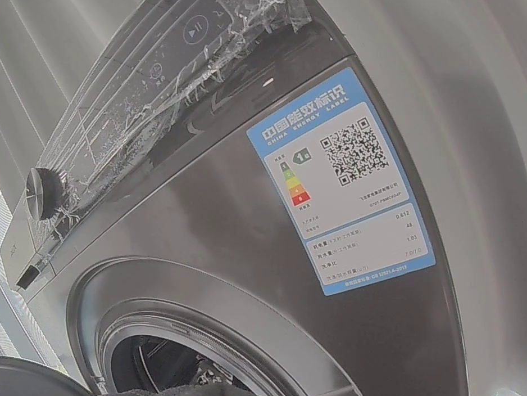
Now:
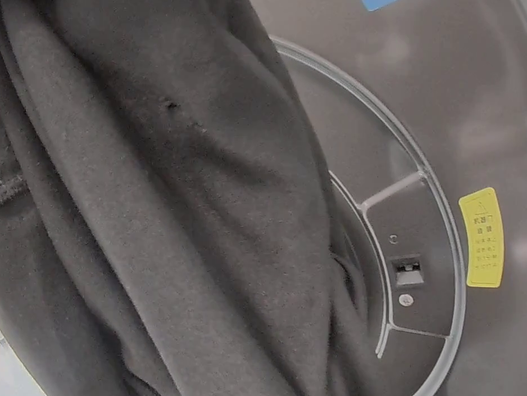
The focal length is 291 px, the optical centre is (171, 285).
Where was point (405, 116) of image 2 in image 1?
[344, 361]
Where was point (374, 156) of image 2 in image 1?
[322, 376]
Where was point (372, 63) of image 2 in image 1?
[324, 328]
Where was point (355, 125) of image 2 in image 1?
[310, 358]
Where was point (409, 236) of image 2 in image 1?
out of view
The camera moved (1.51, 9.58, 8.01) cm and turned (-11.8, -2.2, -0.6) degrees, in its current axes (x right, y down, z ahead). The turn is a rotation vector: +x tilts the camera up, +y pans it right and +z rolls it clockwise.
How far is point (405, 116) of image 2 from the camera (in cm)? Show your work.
Same point in image 1: (344, 361)
Lens distortion: too large to triangulate
Estimated depth: about 10.2 cm
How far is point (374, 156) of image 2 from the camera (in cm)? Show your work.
Same point in image 1: (322, 376)
Lens distortion: too large to triangulate
Estimated depth: about 12.7 cm
